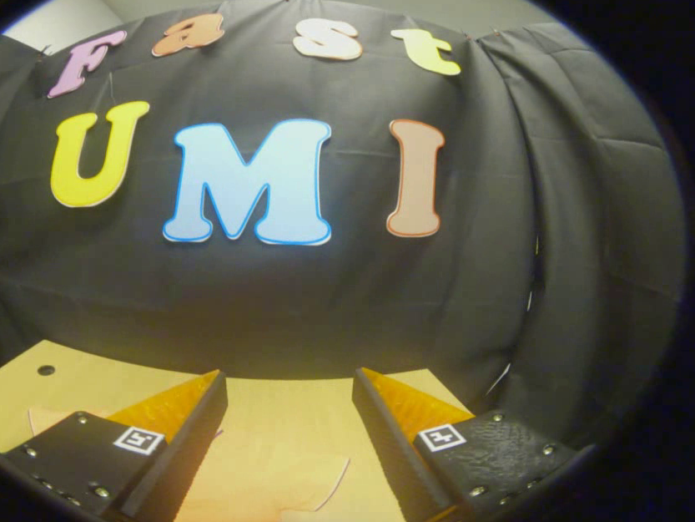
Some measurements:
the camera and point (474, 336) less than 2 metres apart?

yep

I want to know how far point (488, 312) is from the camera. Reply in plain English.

Roughly 0.704 metres from the viewpoint.

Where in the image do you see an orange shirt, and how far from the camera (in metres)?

I can't find the orange shirt in this picture.

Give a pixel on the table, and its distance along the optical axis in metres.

(105, 377), 0.370 metres

